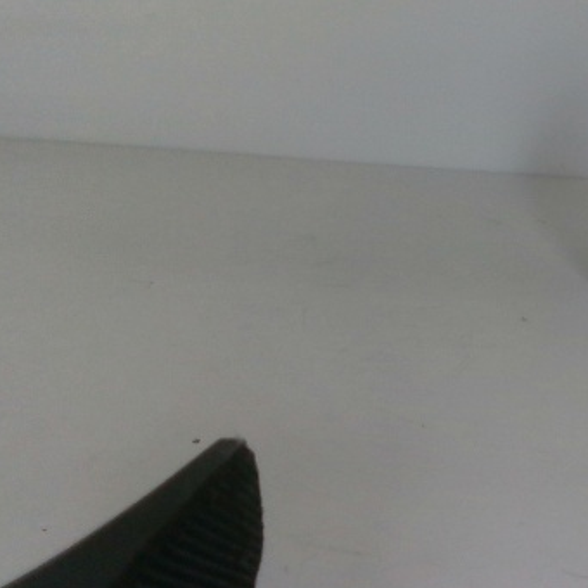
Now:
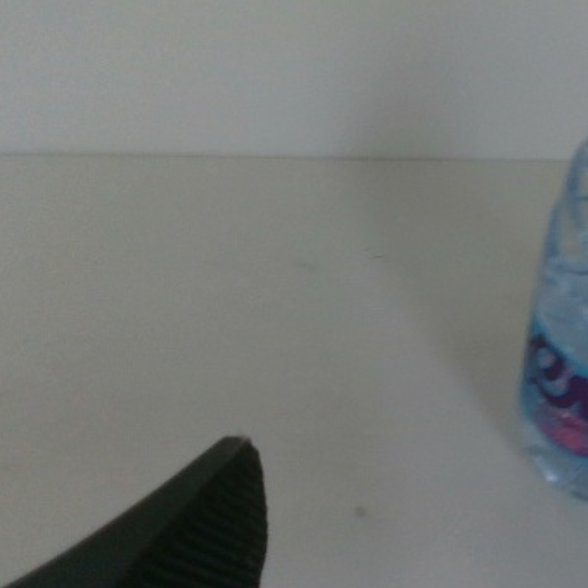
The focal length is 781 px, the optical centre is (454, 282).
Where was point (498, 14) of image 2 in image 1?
out of view
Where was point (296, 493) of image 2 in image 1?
[489, 310]
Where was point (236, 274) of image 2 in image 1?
[453, 221]
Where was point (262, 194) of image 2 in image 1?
[467, 187]
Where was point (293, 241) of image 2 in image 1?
[486, 210]
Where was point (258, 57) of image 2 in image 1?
[474, 104]
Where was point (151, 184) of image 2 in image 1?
[401, 178]
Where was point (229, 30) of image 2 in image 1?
[459, 87]
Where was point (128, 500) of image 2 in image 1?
[402, 303]
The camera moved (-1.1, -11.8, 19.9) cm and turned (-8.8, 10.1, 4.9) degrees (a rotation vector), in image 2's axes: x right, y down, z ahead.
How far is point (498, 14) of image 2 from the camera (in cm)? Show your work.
In image 1: out of view, so can't triangulate
Estimated depth: about 36.8 cm
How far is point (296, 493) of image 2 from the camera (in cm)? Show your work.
In image 1: (489, 310)
Lens distortion: small
With the camera's turn undone = (489, 310) rotated by (8.8, -10.1, -4.9) degrees = (347, 192)
Shift in y = 192 - 493 = -301 px
Pixels from centre = 192 - 282 = -90 px
Depth = (focal length * move down - pixels from centre * move ahead) / shift = (781 * (-11.8) - (-90) * 19.9) / (-301) = (-9215.8 - (-1791)) / (-301) = -7424.8 / (-301) = 24.7 cm
